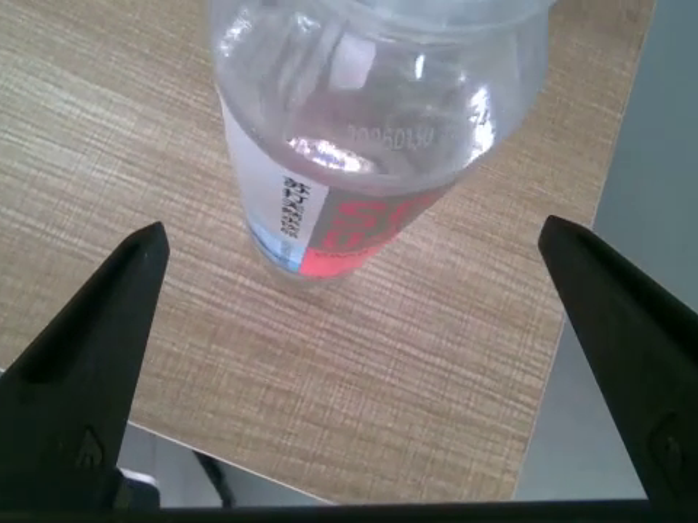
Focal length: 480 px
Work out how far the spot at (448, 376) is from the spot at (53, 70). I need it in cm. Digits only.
24.9
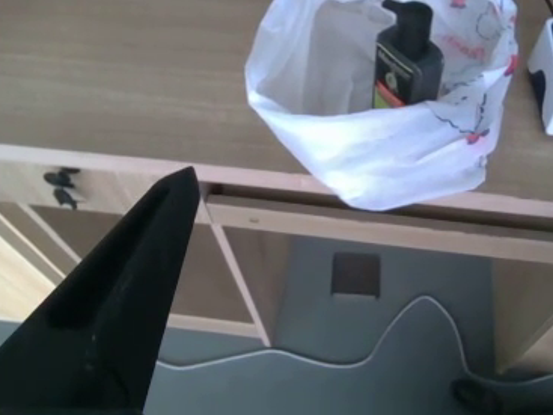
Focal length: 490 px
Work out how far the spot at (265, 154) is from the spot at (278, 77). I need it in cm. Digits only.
8.1
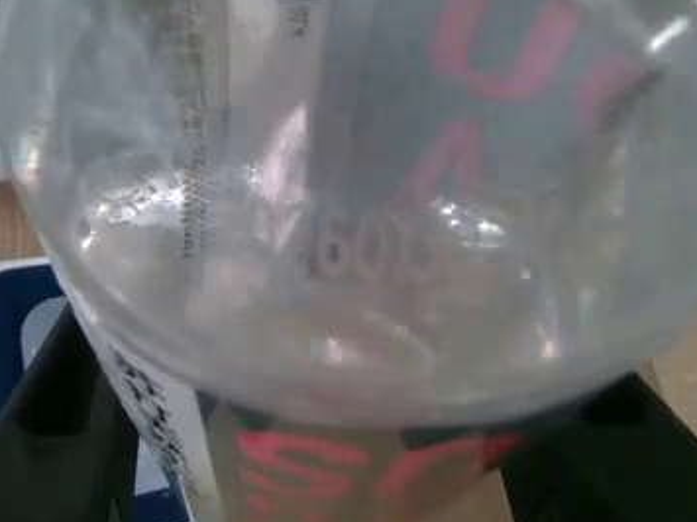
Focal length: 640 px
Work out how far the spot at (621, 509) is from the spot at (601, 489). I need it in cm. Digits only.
0.3
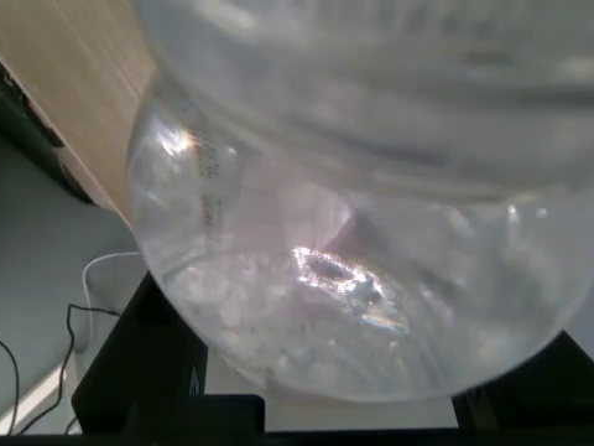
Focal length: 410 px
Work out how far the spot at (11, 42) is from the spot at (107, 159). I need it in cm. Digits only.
12.2
